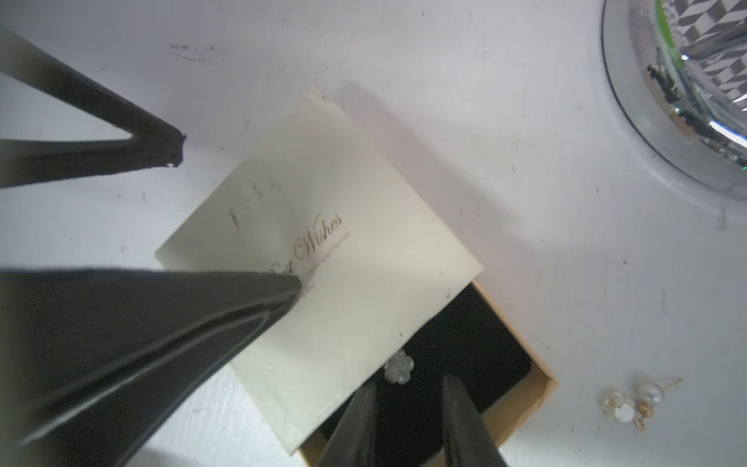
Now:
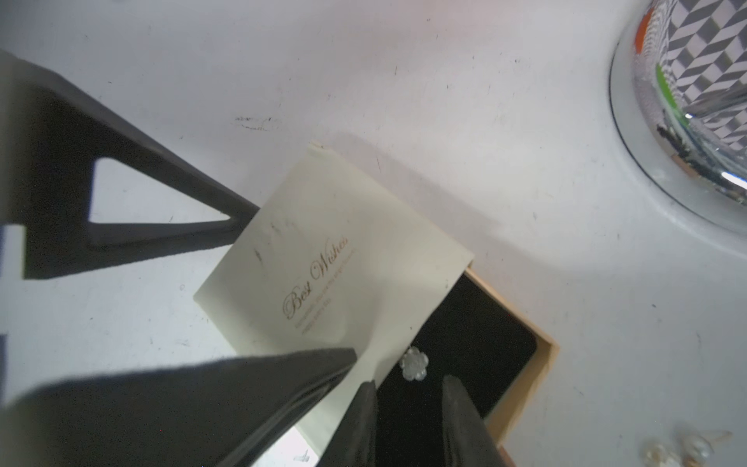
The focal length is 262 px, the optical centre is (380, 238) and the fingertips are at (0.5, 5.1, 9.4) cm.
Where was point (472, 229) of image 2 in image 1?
[447, 184]
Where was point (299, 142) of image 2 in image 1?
[251, 79]
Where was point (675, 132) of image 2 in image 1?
[667, 74]
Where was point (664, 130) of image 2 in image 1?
[655, 71]
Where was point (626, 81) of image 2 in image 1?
[621, 13]
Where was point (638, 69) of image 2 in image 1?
[635, 1]
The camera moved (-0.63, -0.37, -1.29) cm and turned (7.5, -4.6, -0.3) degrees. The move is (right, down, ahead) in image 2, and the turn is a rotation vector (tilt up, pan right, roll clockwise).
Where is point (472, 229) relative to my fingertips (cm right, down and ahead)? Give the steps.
Match in image 1: (447, 184)
Lens distortion: small, but non-square pixels can throw off triangulation
Depth ≈ 13.8 cm
Right of the camera = (x − centre x) × depth / focal length = (472 − 380) × 13.8 / 262 = 4.8 cm
Down from the camera = (y − centre y) × depth / focal length = (229 − 238) × 13.8 / 262 = -0.5 cm
Offset = (right, down, depth) − fingertips = (4.8, -0.5, 13.8) − (0.5, 5.1, 9.4) = (4.3, -5.6, 4.4) cm
If I closed now, would that point be between the fingertips? no
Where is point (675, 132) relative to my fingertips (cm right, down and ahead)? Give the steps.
Match in image 1: (667, 74)
Lens distortion: small, but non-square pixels can throw off triangulation
Depth ≈ 11.5 cm
Right of the camera ≈ 13.0 cm
Down from the camera ≈ -4.4 cm
Offset = (right, down, depth) − fingertips = (13.0, -4.4, 11.5) − (0.5, 5.1, 9.4) = (12.5, -9.5, 2.1) cm
If I closed now, would that point be between the fingertips? no
